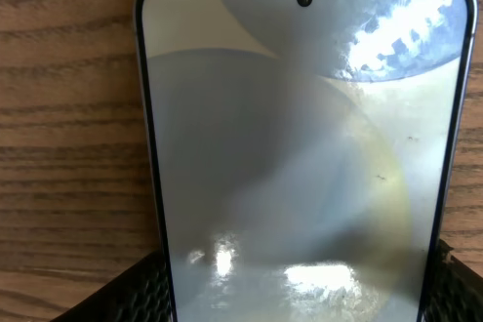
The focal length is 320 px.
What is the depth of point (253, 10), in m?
0.067
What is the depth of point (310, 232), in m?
0.081
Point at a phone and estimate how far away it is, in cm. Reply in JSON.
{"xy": [304, 72], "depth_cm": 7.0}
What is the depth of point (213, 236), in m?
0.082
